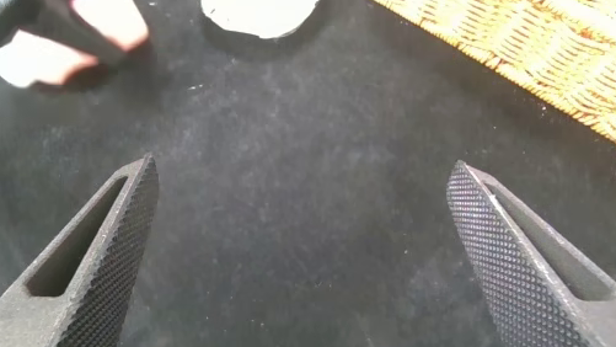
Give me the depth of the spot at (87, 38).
From where the picture was taken, the spot at (87, 38) is about 26.1 centimeters away.
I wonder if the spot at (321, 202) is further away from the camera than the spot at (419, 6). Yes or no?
no
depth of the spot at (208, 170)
Relative to the camera, the spot at (208, 170) sits at a depth of 27.1 centimeters.
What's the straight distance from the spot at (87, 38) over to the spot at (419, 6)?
Between the spot at (87, 38) and the spot at (419, 6), the distance is 23.2 centimeters.
